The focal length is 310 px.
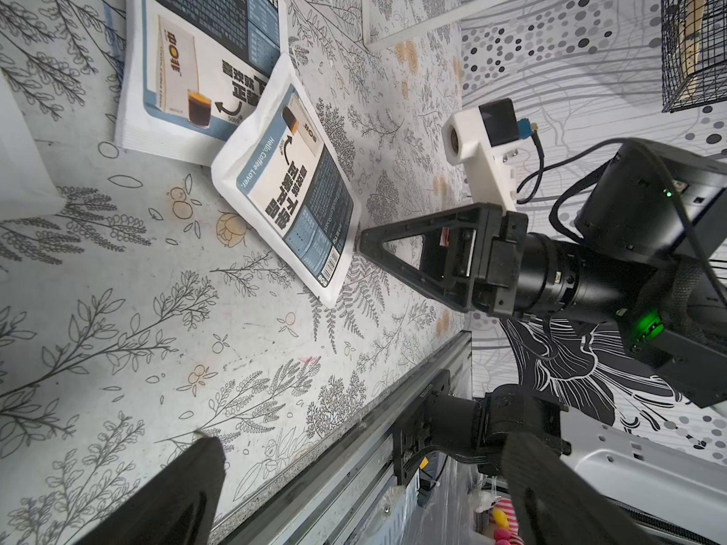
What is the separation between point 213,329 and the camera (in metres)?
0.15

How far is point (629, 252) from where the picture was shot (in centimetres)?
20.2

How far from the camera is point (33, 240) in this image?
0.10 meters

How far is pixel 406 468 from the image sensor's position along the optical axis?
0.34m

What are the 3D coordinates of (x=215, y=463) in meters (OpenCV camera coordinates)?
(-0.046, 0.056, 0.094)

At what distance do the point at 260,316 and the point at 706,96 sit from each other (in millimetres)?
675

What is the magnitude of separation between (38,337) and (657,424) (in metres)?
0.80

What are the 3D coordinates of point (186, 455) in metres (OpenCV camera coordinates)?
(-0.049, 0.048, 0.084)

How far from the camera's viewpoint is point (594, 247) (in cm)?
21.6

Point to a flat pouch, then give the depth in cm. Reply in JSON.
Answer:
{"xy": [201, 71], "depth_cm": 13.5}

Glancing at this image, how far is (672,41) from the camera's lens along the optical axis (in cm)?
43.8

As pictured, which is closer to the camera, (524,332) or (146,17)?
(146,17)

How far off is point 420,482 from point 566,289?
309mm

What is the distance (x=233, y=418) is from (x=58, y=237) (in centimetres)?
10.8

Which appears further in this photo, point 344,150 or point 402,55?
point 402,55

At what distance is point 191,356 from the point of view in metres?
0.14

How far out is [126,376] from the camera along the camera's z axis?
0.12 meters

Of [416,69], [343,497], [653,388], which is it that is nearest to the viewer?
[343,497]
